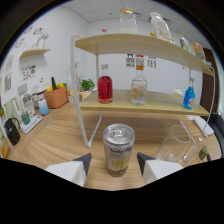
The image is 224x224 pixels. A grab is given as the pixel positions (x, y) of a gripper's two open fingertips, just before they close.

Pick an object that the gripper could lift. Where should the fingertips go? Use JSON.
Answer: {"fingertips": [[98, 143], [137, 144]]}

